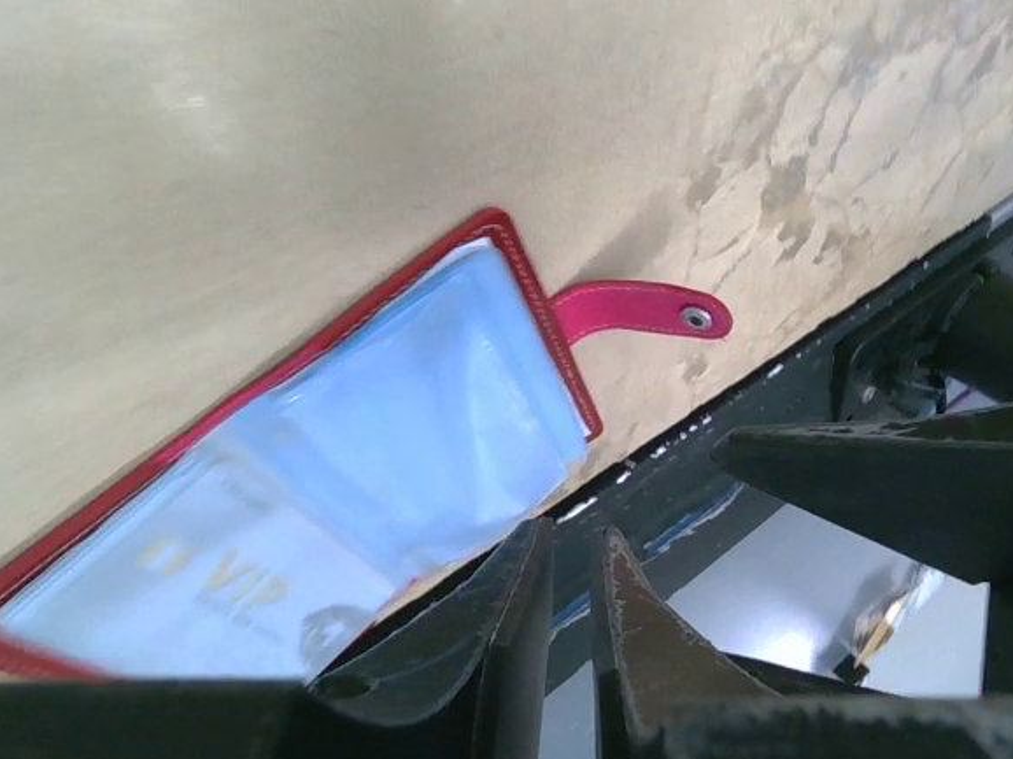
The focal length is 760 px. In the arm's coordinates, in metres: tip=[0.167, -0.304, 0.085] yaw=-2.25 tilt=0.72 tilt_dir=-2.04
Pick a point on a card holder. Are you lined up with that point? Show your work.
Card holder: pixel (382, 425)
Spot straight below the gripper: (391, 366)
Error right in the picture ≈ -0.005 m
Error up in the picture ≈ -0.018 m
Picture right, in the arm's axes = (cos(yaw), sin(yaw)) = (cos(-2.25), sin(-2.25)) = (-0.628, -0.778)
Picture up, in the arm's axes = (-sin(yaw), cos(yaw)) = (0.778, -0.628)
Move = error right · picture right + error up · picture up = -0.005 · (-0.628, -0.778) + (-0.018) · (0.778, -0.628) = (-0.011, 0.015) m
Goal = tip + move = (0.167, -0.304) + (-0.011, 0.015) = (0.156, -0.289) m
Distance to move = √((-0.011)² + 0.015²) = 0.019 m
Lined up (within 0.02 m)? 0.019 < 0.02, so yes
